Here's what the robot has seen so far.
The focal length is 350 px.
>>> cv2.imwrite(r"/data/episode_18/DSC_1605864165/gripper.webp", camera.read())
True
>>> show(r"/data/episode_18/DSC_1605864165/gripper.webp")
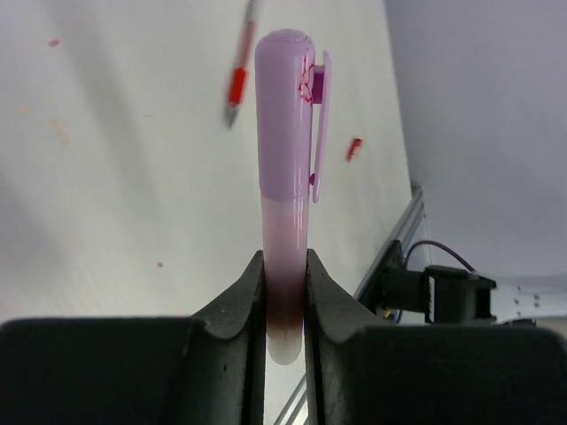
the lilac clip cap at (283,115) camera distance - 8.2 cm
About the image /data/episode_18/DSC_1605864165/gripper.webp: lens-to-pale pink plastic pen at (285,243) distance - 10.2 cm
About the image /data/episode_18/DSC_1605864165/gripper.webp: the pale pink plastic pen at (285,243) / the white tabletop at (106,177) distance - 14.6 cm
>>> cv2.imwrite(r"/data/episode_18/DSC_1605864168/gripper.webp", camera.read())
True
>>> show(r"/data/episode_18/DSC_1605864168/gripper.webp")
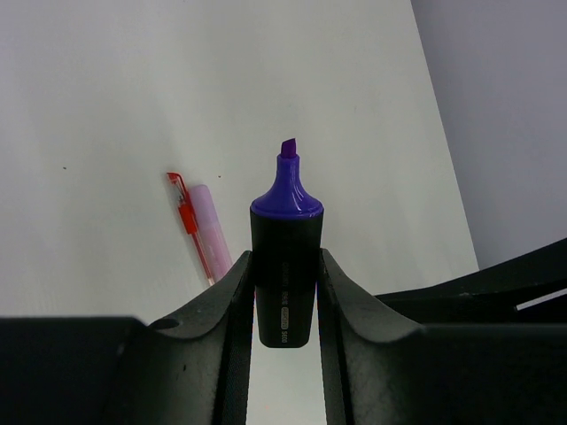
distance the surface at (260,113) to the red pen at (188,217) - 17.0 cm
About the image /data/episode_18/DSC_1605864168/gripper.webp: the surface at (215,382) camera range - 6.1 cm
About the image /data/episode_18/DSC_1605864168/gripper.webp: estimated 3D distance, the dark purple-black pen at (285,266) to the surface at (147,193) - 24.7 cm
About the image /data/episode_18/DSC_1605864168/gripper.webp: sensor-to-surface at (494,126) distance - 72.9 cm
